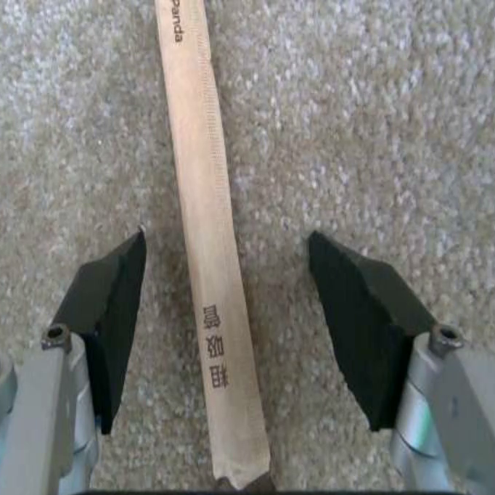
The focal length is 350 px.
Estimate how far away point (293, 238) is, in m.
0.130
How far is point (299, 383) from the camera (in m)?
0.131
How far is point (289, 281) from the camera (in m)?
0.132
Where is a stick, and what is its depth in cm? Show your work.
Location: (210, 239)
Endpoints: (185, 247), (236, 241)
Size in pixels = sqrt((236 - 185)^2 + (247 - 241)^2) = 51 px
Actual size: about 1.8 cm
Distance from the camera = focal length * actual size / size in pixels = 350 * 1.8 / 51 = 12.4 cm
